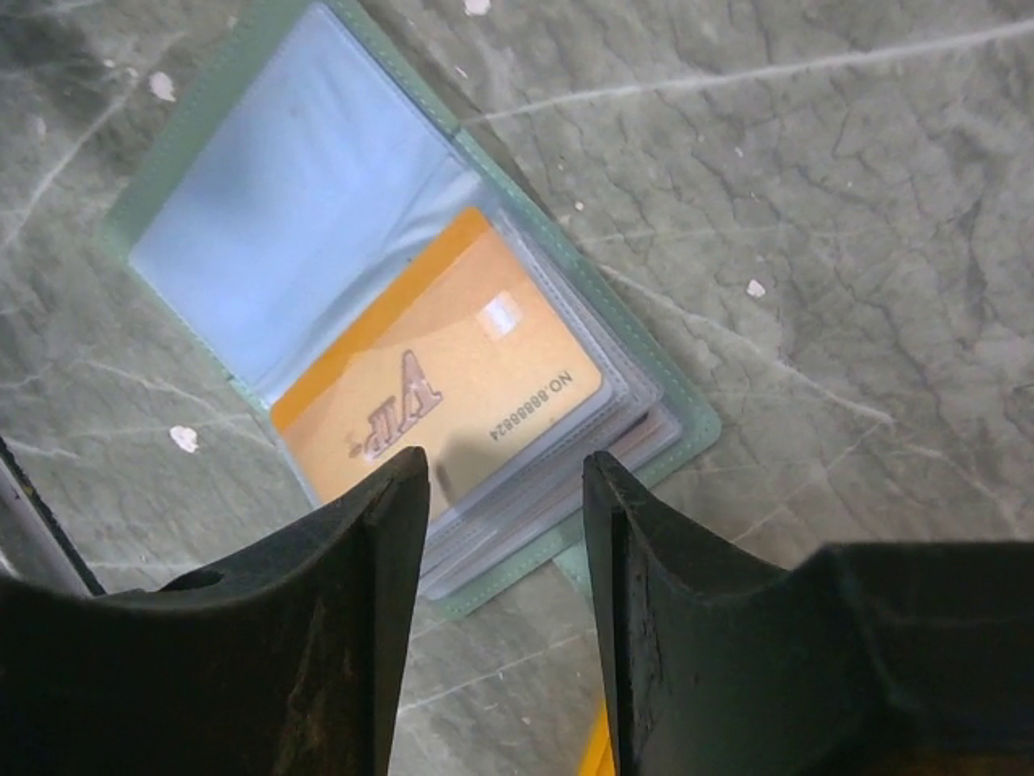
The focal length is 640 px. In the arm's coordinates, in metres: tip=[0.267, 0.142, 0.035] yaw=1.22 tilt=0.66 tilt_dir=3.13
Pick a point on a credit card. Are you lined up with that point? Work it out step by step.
Credit card: pixel (461, 364)
Going straight down, the gripper lands at: (521, 447)
Offset right in the picture ~ -0.014 m
Offset up in the picture ~ 0.019 m
Picture right, in the arm's axes = (cos(yaw), sin(yaw)) = (cos(1.22), sin(1.22)) = (0.344, 0.939)
Picture up, in the arm's axes = (-sin(yaw), cos(yaw)) = (-0.939, 0.344)
Move = offset right * picture right + offset up * picture up = -0.014 * (0.344, 0.939) + 0.019 * (-0.939, 0.344) = (-0.023, -0.007) m
Goal = tip + move = (0.267, 0.142) + (-0.023, -0.007) = (0.244, 0.135) m
Length of the move = sqrt((-0.023)**2 + (-0.007)**2) = 0.024 m
Lined up (within 0.02 m)? 0.024 >= 0.02, so no
